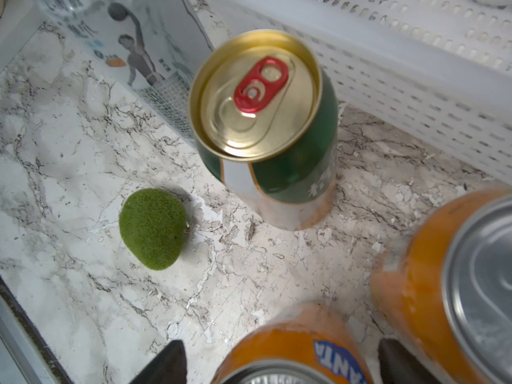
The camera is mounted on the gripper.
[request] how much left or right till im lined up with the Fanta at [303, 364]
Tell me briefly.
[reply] From here, 0.7 cm right.
